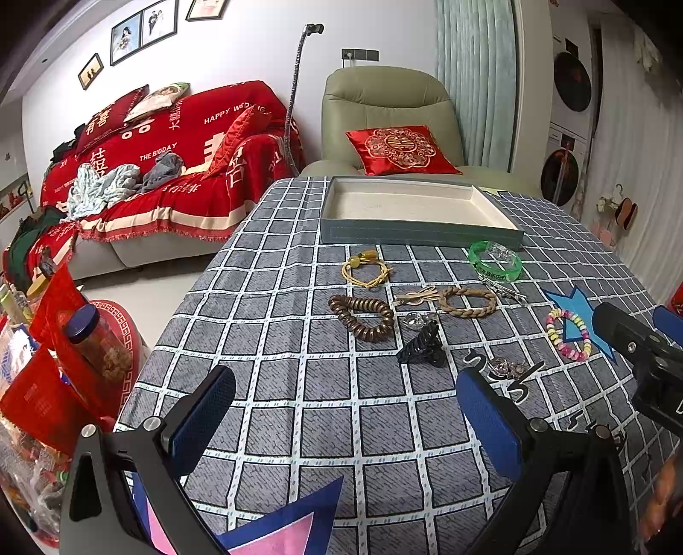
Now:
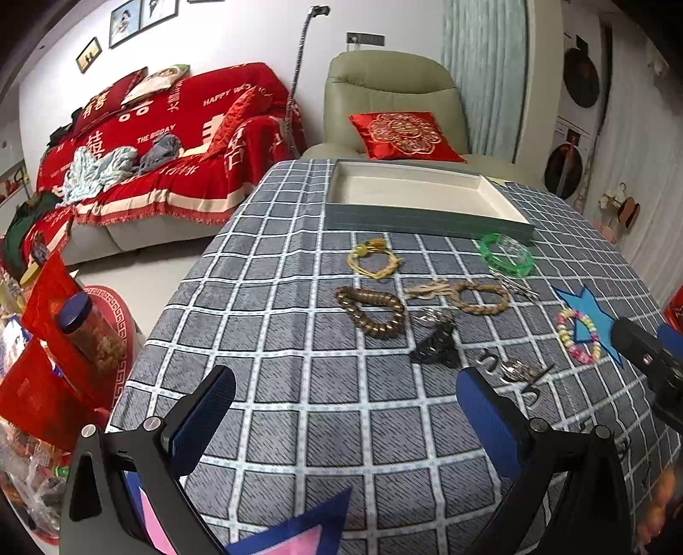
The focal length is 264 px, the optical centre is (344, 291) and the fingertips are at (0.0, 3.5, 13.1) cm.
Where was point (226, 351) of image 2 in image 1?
[229, 355]
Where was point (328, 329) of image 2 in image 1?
[322, 334]
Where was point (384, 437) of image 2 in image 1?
[374, 430]
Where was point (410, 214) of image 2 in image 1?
[403, 227]
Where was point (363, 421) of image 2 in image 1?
[354, 416]
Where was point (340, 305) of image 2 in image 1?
[333, 312]
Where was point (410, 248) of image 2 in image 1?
[402, 258]
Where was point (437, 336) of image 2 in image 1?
[423, 337]
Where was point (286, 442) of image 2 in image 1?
[282, 436]
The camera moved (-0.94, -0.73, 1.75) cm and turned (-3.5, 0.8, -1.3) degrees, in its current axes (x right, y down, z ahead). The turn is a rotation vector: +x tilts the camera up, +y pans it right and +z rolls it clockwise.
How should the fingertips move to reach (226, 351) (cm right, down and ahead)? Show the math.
Same point in image 1: (229, 355)
Lens distortion: small
Corrected for the turn = (229, 355) rotated by (3.5, -0.8, 1.3) degrees = (225, 336)
Disparity in y = 336 - 351 = -15 px
Pixels from centre = 336 - 291 = 45 px
Depth = (focal length * move down - pixels from centre * move ahead) / disparity = (264 * (-0.73) - 45 * 1.75) / (-15) = (-192.72 - 78.75) / (-15) = -271.47 / (-15) = 18.1 cm
Right of the camera: about -8.9 cm
Down from the camera: about 4.5 cm
Offset = (right, down, depth) - fingertips = (-8.9, 4.5, 18.1) - (0.0, 3.5, 13.1) = (-8.9, 1.0, 5.0) cm
Between the fingers? no
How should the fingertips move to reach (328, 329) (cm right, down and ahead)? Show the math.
Same point in image 1: (322, 334)
Lens distortion: small
Corrected for the turn = (322, 334) rotated by (3.5, -0.8, 1.3) degrees = (318, 317)
Disparity in y = 317 - 329 = -12 px
Pixels from centre = 317 - 291 = 26 px
Depth = (focal length * move down - pixels from centre * move ahead) / disparity = (264 * (-0.73) - 26 * 1.75) / (-12) = (-192.72 - 45.5) / (-12) = -238.22 / (-12) = 19.9 cm
Right of the camera = (x - centre x) * depth / focal length = (328 - 344) * 19.9 / 264 = -1.2 cm
Down from the camera = (y - centre y) * depth / focal length = (329 - 291) * 19.9 / 264 = 2.9 cm
Offset = (right, down, depth) - fingertips = (-1.2, 2.9, 19.9) - (0.0, 3.5, 13.1) = (-1.2, -0.6, 6.8) cm
Between the fingers? no
